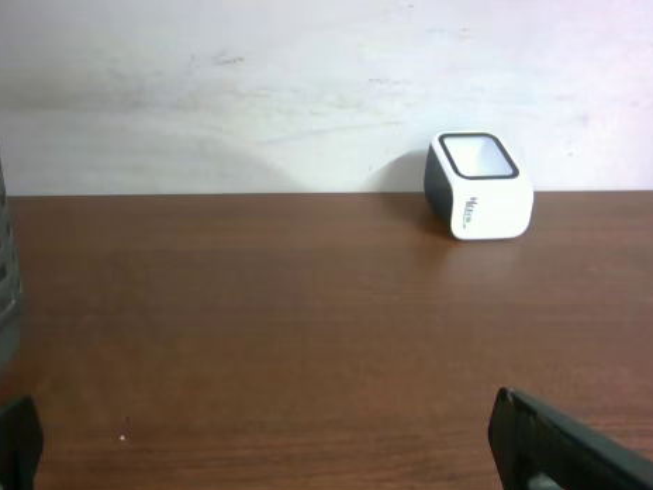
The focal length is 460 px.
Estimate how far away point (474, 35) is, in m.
0.53
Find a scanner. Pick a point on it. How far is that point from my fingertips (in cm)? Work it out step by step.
Where the fingertips would meet: at (265, 416), depth ~ 9.5 cm
Scanner: at (476, 186), depth ~ 47.9 cm
Ahead = object depth - fingertip depth = 47.9 - 9.5 = 38.4 cm
Right of the fingertips ~ 21.8 cm
Down from the fingertips ~ -10.5 cm
Straight-line distance = sqrt(ahead**2 + right**2 + down**2) = sqrt(38.4**2 + 21.8**2 + (-10.5)**2) = 45.4 cm
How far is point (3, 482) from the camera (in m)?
0.09
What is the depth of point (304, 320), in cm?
38.5
